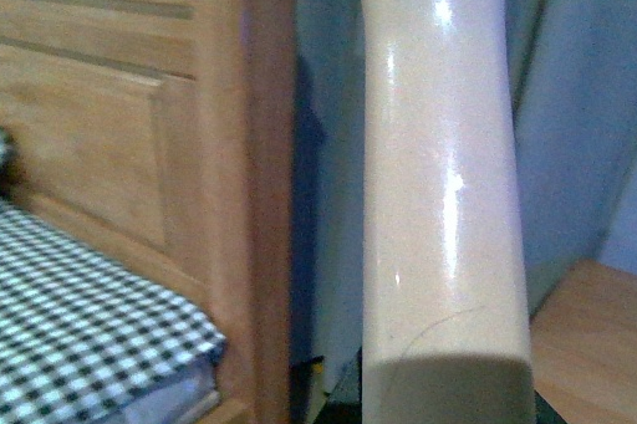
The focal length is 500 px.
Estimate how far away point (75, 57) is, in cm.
54.3
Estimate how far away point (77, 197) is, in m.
0.618
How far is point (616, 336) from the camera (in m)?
0.618
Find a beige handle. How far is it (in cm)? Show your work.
Position in the image: (444, 185)
Edges: (364, 237), (520, 232)
Size in pixels = √((520 − 364)² + (237 − 232)²) = 156 px
Physical size ≈ 2.4 cm
Depth = focal length × physical size / size in pixels = 500 × 2.4 / 156 = 7.7 cm
